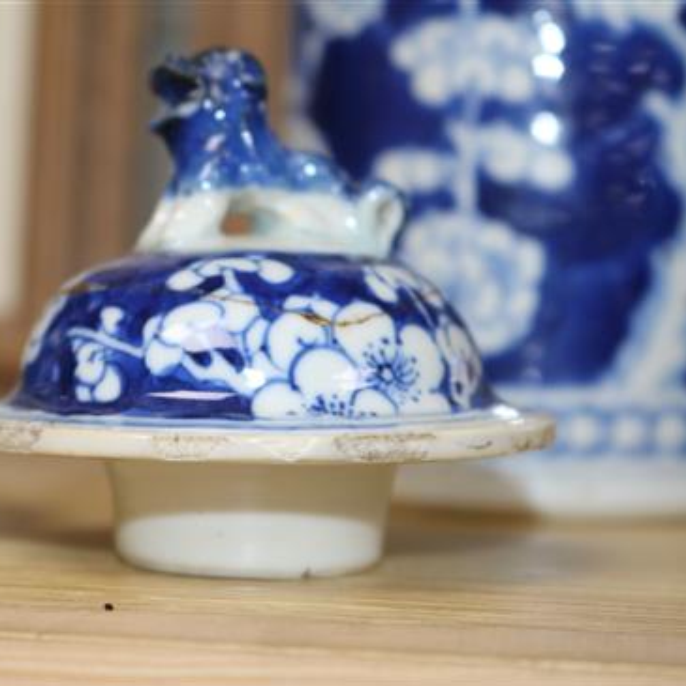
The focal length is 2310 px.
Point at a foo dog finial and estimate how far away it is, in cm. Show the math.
Pixel: (252, 171)
Endpoints: (151, 81), (382, 256)
Size in the image = √((382 - 151)² + (256 - 81)²) = 290 px
Physical size ≈ 5.0 cm
Distance = focal length · physical size / size in the image = 2310 · 5.0 / 290 = 39.8 cm
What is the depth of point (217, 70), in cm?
39.9
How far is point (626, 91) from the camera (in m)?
0.454
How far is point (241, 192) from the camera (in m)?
0.397
